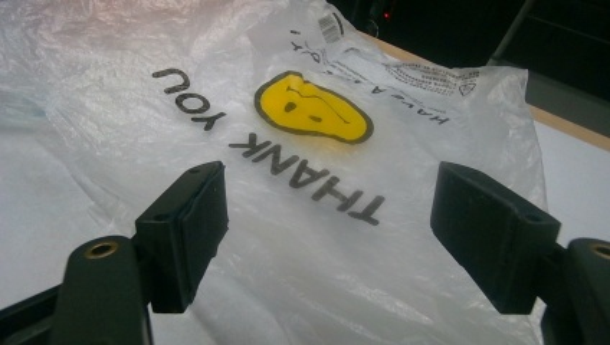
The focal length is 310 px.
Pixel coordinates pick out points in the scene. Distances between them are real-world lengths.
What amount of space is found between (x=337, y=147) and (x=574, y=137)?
324 millimetres

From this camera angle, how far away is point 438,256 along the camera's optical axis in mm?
194

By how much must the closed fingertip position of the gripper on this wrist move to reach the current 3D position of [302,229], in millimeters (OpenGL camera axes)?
(-10, -27, -83)

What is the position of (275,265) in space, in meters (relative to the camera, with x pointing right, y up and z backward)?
(-0.016, -0.051, -0.175)

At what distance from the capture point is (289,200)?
0.692 ft

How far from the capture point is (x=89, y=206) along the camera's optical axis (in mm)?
184

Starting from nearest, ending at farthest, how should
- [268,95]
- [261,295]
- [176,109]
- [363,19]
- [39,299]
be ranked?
[39,299] → [261,295] → [176,109] → [268,95] → [363,19]

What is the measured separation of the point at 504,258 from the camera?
2.94 inches

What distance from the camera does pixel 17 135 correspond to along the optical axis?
21.6 centimetres

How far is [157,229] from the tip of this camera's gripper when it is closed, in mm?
61

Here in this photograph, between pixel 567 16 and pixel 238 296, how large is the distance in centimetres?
165.4

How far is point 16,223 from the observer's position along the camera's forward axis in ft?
0.555

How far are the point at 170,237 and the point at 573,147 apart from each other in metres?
0.415

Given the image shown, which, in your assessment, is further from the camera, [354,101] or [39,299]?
[354,101]

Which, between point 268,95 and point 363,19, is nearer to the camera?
point 268,95

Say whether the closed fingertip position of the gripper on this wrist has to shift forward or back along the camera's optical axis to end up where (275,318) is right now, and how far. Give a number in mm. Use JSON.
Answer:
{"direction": "forward", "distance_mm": 42}

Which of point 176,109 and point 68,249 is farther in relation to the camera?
point 176,109

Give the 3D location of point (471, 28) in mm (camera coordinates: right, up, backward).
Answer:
(812, 706, -1503)

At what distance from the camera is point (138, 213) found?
18.5 cm

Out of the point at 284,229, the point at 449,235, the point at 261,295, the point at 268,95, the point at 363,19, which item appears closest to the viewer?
the point at 449,235

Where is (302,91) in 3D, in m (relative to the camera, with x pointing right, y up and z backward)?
(-0.001, 0.081, -0.310)

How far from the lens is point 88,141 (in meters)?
0.223

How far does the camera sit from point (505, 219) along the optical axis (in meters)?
0.075

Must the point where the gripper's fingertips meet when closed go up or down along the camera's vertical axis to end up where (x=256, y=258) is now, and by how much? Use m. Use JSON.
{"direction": "down", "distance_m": 0.040}

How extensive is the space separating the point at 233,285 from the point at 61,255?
0.091m

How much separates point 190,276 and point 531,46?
1712 mm

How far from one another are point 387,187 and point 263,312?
12.9cm
